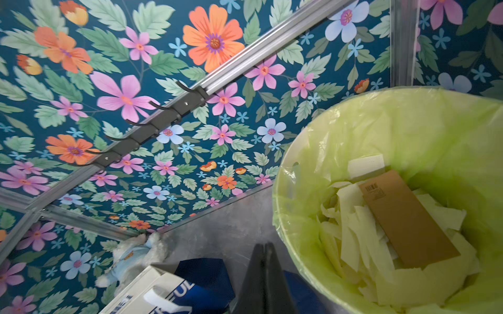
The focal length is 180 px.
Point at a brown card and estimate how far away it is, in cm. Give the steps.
Pixel: (421, 243)
Edges: (387, 236), (425, 209)
Size in the image = sqrt((425 - 387)^2 + (236 - 209)^2) = 47 px
True size: about 7.0 cm
Depth = focal length * true size / size in the image = 180 * 7.0 / 47 = 26.8 cm
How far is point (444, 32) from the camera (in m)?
0.303
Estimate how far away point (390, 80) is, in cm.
43.6
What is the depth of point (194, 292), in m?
0.413
